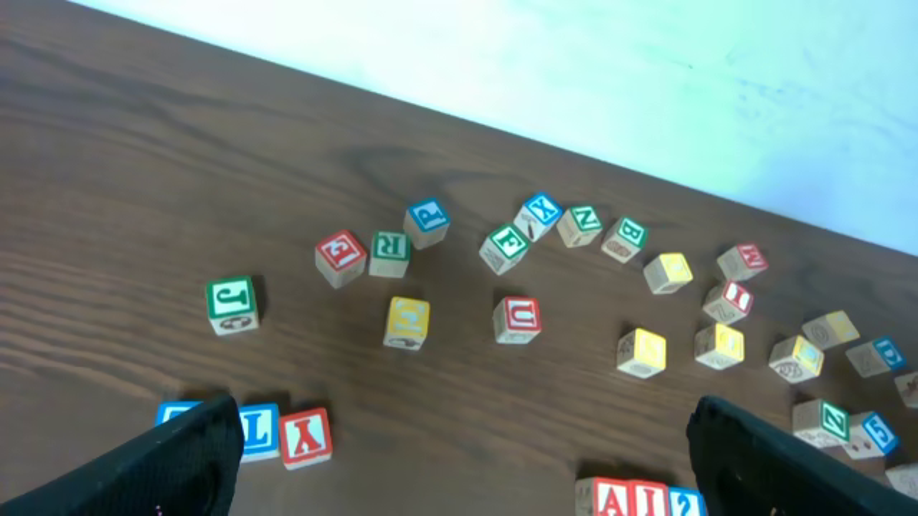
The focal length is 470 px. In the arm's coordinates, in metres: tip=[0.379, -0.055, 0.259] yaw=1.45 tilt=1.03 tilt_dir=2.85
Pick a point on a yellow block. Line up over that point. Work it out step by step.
Yellow block: at (649, 341)
Spot straight below the gripper: (351, 506)
Offset right in the image ≈ 0.235 m
Offset up in the image ≈ 0.130 m
Image right, in the arm's axes = (cos(yaw), sin(yaw)) = (cos(1.45), sin(1.45)) = (0.121, 0.993)
Image up, in the arm's axes = (-sin(yaw), cos(yaw)) = (-0.993, 0.121)
Move = offset right × image right + offset up × image up = 0.235 × (0.121, 0.993) + 0.130 × (-0.993, 0.121) = (-0.101, 0.249) m
Goal = tip + move = (0.379, -0.055) + (-0.101, 0.249) = (0.278, 0.194) m
Distance to move = √((-0.101)² + 0.249²) = 0.269 m
Lined up before the move (within 0.02 m)? 0.269 ≥ 0.02, so no
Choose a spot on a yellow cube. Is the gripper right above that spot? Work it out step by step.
Yellow cube: at (409, 310)
Spot straight below the gripper: (351, 506)
Offset right in the image ≈ 0.025 m
Offset up in the image ≈ 0.134 m
Image right, in the arm's axes = (cos(yaw), sin(yaw)) = (cos(1.45), sin(1.45)) = (0.121, 0.993)
Image up, in the arm's axes = (-sin(yaw), cos(yaw)) = (-0.993, 0.121)
Move = offset right × image right + offset up × image up = 0.025 × (0.121, 0.993) + 0.134 × (-0.993, 0.121) = (-0.130, 0.041) m
Goal = tip + move = (0.379, -0.055) + (-0.130, 0.041) = (0.249, -0.014) m
Distance to move = √((-0.130)² + 0.041²) = 0.136 m
Lined up (within 0.02 m)? 0.136 ≥ 0.02, so no
